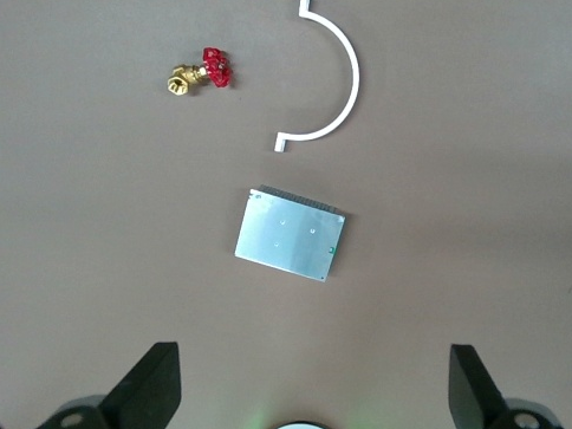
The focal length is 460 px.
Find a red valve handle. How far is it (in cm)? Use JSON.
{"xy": [216, 64], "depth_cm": 55.9}
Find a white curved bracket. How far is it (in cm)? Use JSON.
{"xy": [283, 137], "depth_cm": 59.9}
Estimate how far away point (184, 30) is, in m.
0.593
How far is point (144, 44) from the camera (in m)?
0.599
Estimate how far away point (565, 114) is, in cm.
60.0
